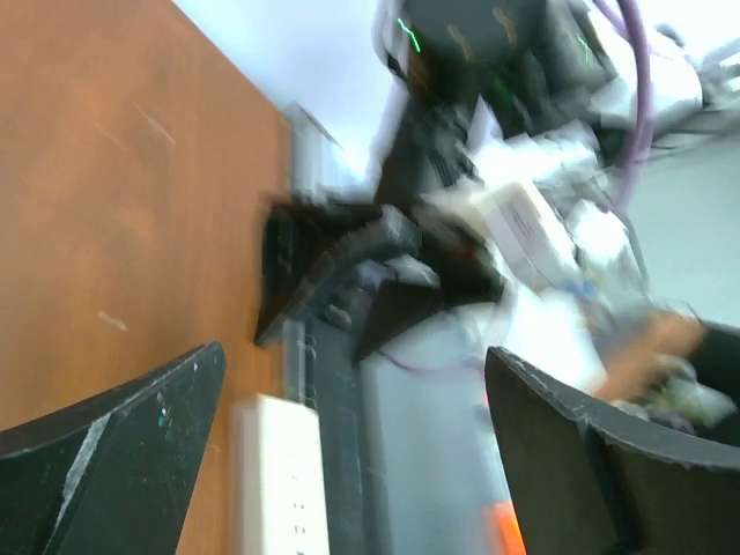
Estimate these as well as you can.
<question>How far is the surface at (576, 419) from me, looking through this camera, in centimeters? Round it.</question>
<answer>9 cm.</answer>
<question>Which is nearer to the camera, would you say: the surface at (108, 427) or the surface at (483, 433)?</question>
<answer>The surface at (108, 427).</answer>
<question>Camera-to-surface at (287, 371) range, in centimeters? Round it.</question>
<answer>42 cm.</answer>
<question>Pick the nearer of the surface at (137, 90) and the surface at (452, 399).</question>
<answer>The surface at (137, 90).</answer>
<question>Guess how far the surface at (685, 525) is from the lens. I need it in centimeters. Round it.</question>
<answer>6 cm.</answer>
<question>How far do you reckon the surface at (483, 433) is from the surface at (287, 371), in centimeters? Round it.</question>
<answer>49 cm.</answer>
